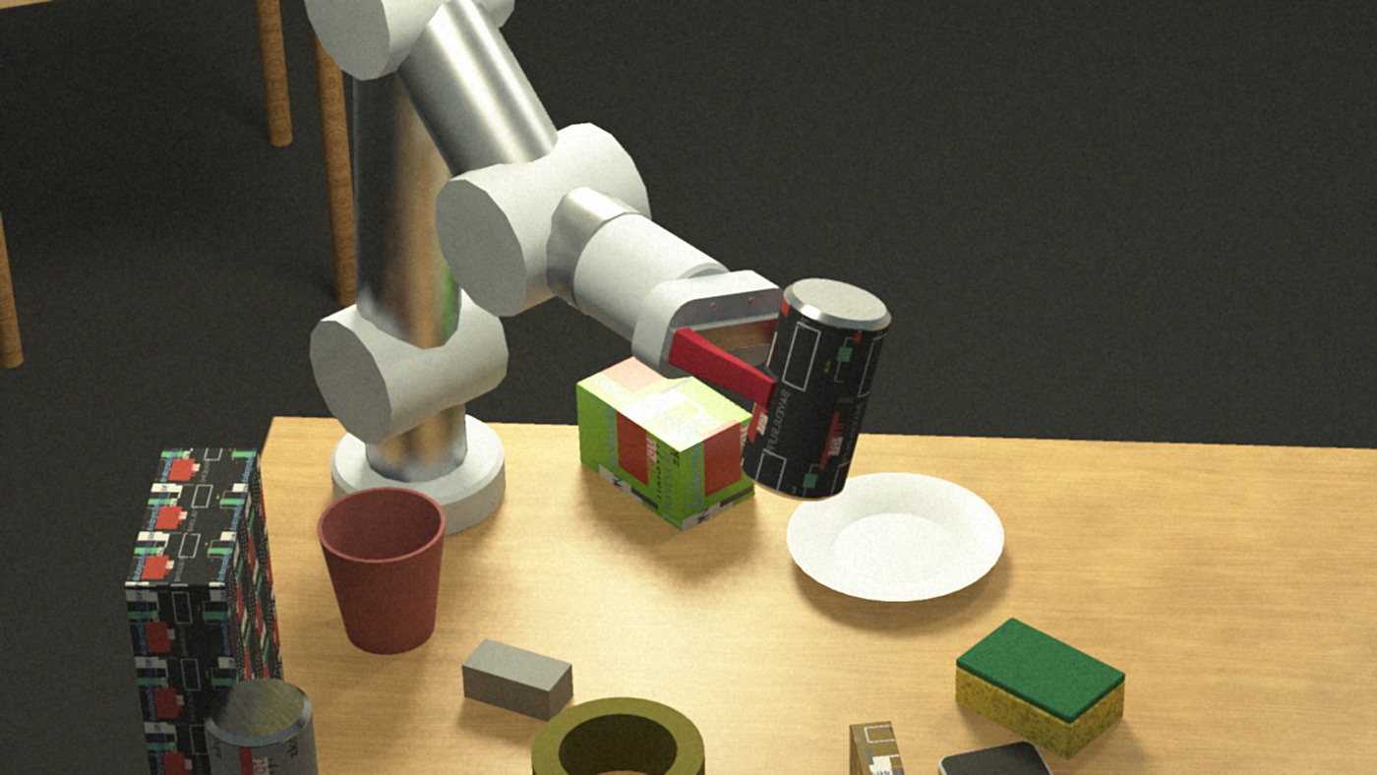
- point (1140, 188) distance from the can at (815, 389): 7 feet.
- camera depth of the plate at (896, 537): 8 feet.
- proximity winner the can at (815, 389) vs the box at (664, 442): The can.
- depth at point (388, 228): 8 feet.
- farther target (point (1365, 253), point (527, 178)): Point (1365, 253).
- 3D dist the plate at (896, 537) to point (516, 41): 7 feet.
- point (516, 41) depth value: 15 feet.
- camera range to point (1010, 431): 12 feet.
